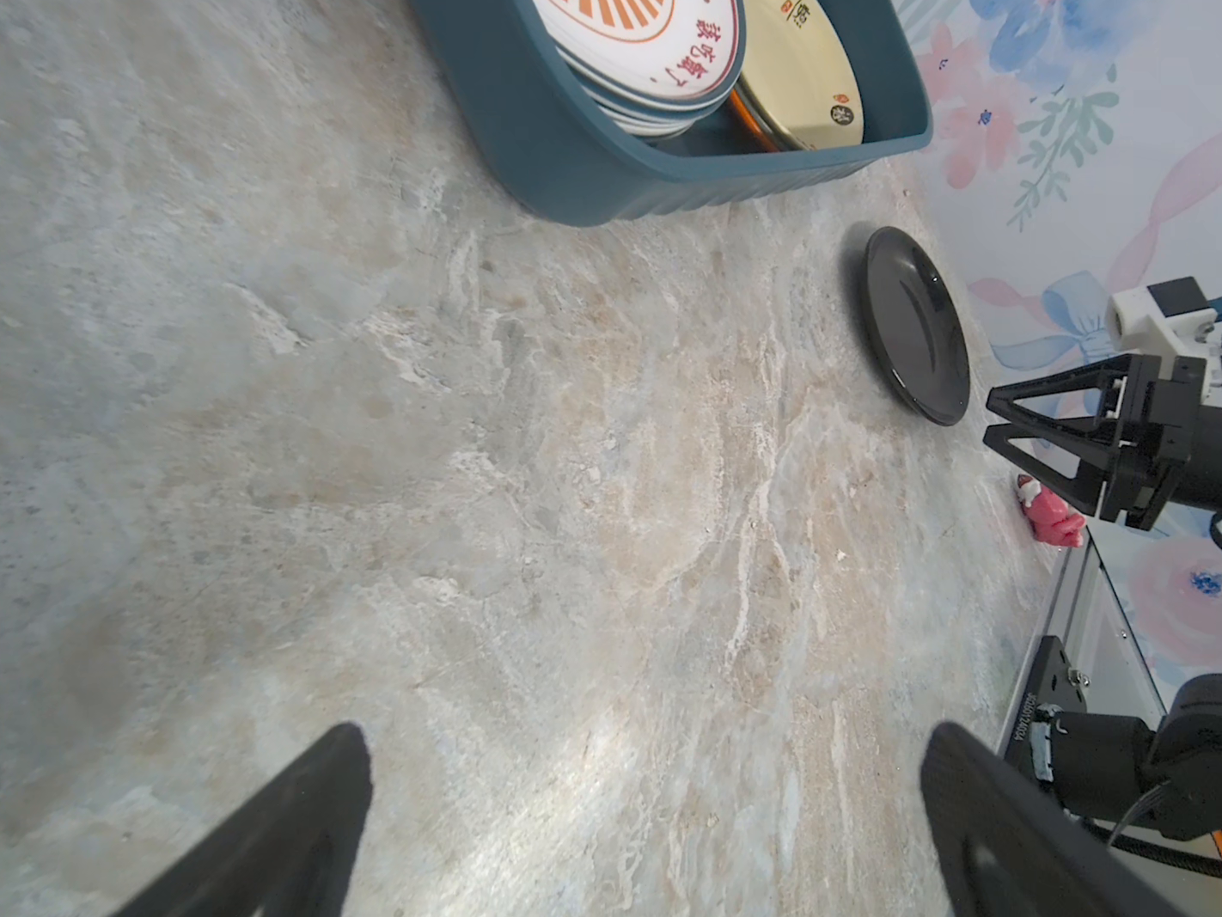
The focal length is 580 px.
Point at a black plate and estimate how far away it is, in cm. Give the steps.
Position in the image: (915, 331)
Opposite edges: (881, 229), (946, 425)
Size in pixels = sqrt((946 - 881)^2 + (425 - 229)^2) = 206 px
Actual size: about 14.6 cm
Distance = focal length * actual size / size in pixels = 580 * 14.6 / 206 = 41.1 cm
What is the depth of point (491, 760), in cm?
18.6
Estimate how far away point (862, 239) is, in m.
0.452
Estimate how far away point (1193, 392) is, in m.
0.314
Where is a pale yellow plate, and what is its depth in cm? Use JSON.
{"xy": [795, 76], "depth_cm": 40.6}
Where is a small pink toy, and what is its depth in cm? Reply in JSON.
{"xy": [1058, 524], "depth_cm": 50.9}
